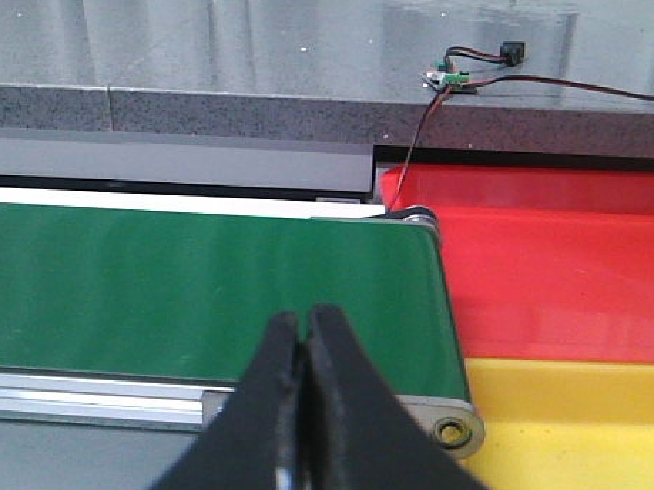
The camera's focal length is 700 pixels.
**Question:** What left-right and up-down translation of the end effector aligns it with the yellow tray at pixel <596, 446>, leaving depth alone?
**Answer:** right by 14.4 cm / down by 18.0 cm

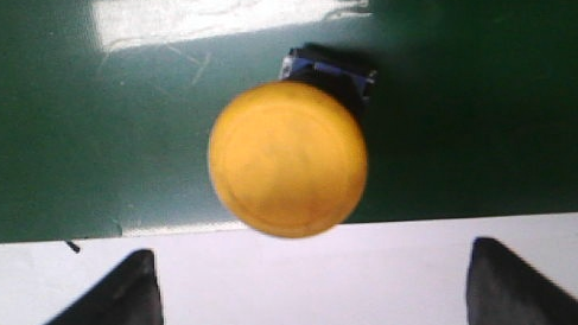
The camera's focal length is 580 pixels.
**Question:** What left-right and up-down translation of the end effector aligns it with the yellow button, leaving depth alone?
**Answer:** left by 0.9 cm / up by 1.7 cm

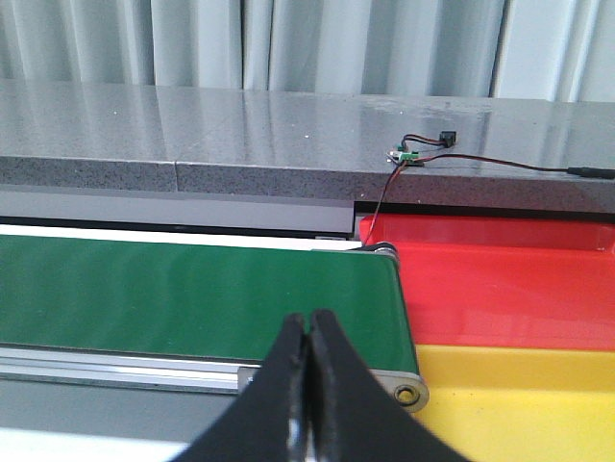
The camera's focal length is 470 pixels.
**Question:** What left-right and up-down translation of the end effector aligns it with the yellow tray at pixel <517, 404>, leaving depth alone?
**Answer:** right by 15.3 cm / down by 18.1 cm

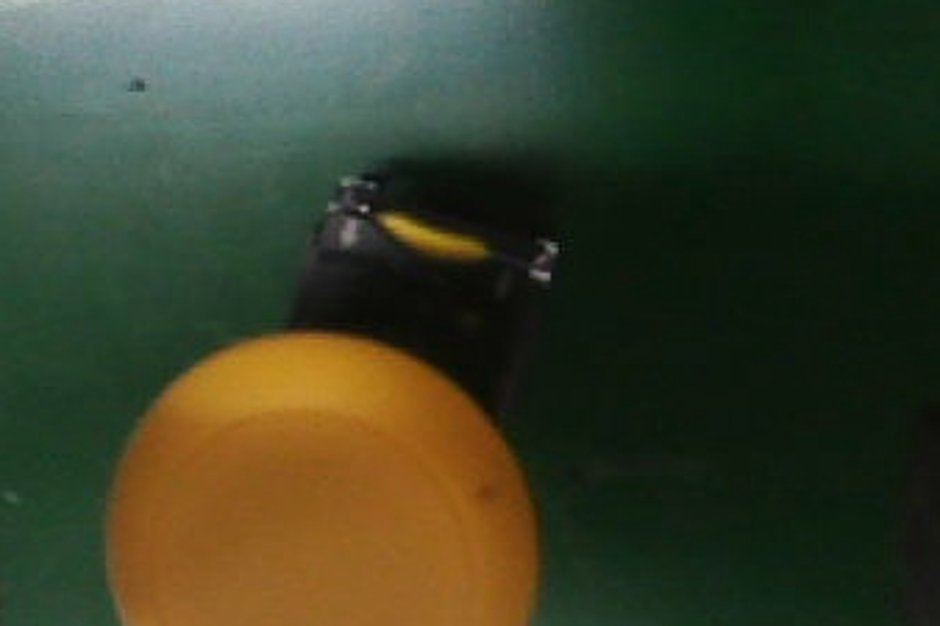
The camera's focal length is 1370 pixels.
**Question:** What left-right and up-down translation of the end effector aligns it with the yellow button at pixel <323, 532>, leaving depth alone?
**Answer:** left by 1.3 cm / down by 0.6 cm

